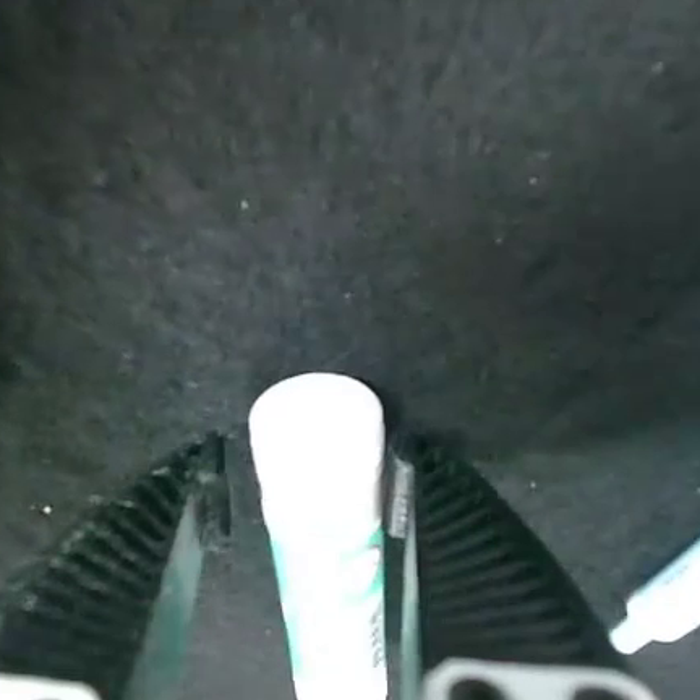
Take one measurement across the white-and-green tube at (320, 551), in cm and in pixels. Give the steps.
Actual size ≈ 2.0 cm
Opposite edges: (273, 554), (383, 548)
Size in pixels = √((383 - 273)² + (554 - 548)²) = 110 px
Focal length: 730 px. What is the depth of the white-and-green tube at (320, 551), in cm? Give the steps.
Distance from the camera = focal length · actual size / size in pixels = 730 · 2.0 / 110 = 13.3 cm
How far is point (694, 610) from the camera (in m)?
0.13
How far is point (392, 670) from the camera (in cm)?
17.0
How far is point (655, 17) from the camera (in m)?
0.08
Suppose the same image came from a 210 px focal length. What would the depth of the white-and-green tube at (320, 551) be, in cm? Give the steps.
Distance from the camera = focal length · actual size / size in pixels = 210 · 2.0 / 110 = 3.8 cm
